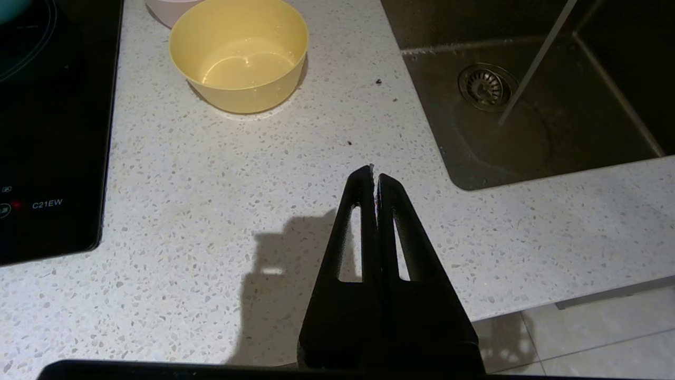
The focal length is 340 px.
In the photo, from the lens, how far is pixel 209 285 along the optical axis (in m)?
0.249

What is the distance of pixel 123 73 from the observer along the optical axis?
319mm

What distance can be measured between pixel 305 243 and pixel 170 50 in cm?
18.6

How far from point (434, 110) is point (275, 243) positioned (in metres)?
0.453

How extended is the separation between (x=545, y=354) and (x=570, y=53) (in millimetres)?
877

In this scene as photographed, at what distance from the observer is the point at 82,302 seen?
0.241m

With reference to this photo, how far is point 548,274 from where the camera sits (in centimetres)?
26.9

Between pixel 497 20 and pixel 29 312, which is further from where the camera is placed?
pixel 497 20

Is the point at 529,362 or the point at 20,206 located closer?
the point at 20,206

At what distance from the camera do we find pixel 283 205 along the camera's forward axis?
27.7cm

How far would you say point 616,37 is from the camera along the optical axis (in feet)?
2.097

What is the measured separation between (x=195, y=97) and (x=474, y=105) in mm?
488

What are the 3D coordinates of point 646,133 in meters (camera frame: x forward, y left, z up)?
(0.608, -0.535, 0.106)

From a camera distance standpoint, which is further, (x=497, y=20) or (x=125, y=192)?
(x=497, y=20)

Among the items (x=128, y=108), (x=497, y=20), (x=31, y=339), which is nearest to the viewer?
(x=31, y=339)

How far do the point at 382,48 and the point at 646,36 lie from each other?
541mm

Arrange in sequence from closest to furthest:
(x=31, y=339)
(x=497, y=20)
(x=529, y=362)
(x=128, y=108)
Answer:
(x=31, y=339) → (x=128, y=108) → (x=497, y=20) → (x=529, y=362)

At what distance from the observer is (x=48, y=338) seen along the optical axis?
23.2 cm

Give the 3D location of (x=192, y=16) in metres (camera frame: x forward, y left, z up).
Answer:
(0.302, 0.130, 0.156)

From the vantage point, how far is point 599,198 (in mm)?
302

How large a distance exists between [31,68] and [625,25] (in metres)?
0.865

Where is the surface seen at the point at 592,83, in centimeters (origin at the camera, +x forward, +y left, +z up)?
(66.1, -48.0, 21.3)

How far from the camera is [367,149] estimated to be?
1.001 ft
